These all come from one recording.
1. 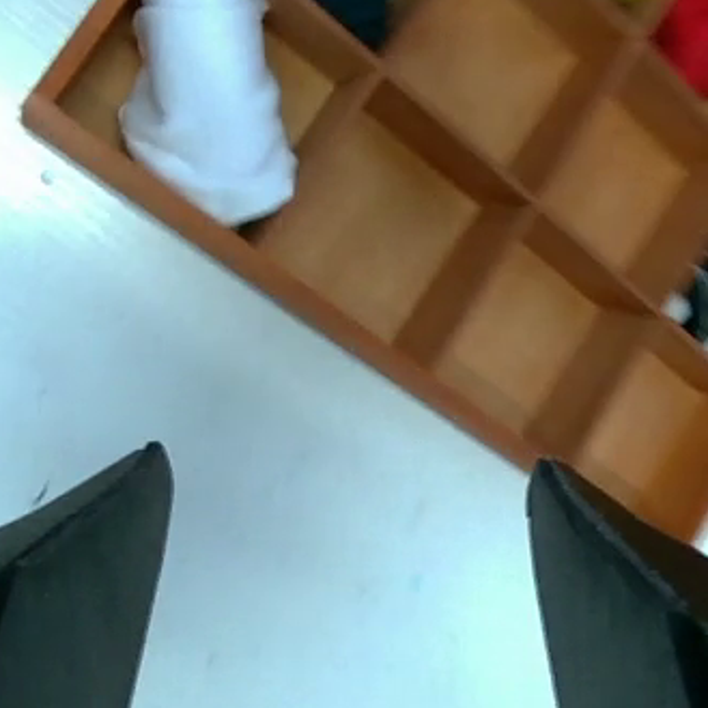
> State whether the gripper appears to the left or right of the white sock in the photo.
right
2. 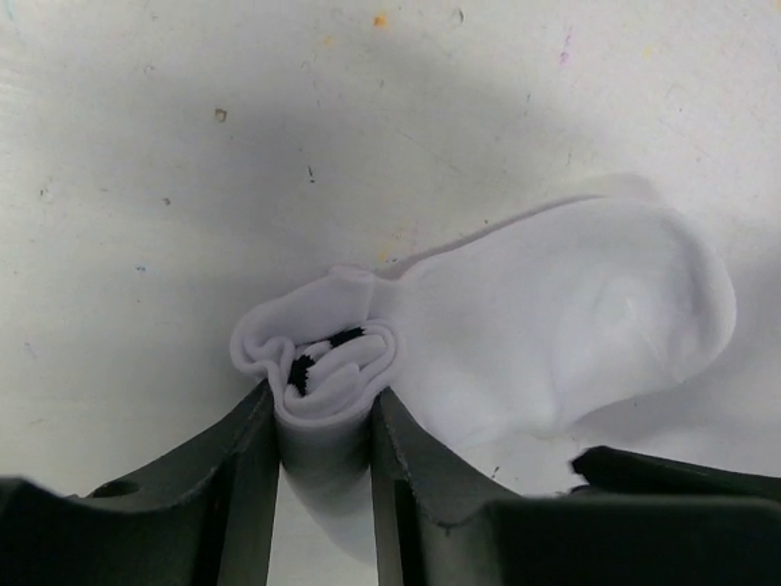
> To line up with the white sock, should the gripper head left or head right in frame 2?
right
